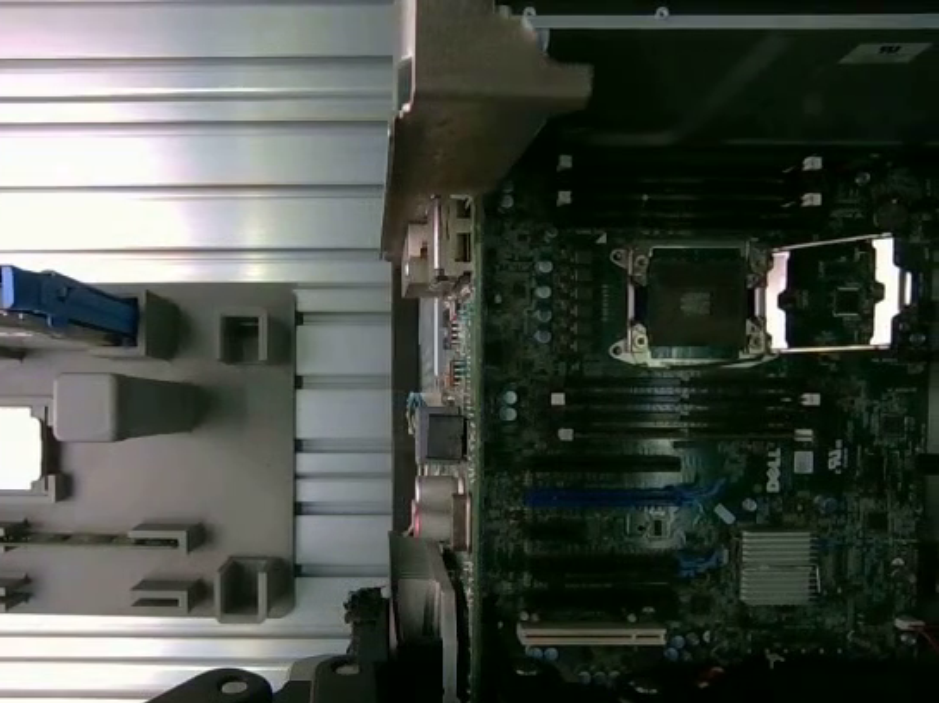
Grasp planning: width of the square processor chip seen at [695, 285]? 5.9cm
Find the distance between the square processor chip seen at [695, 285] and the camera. 40.0cm
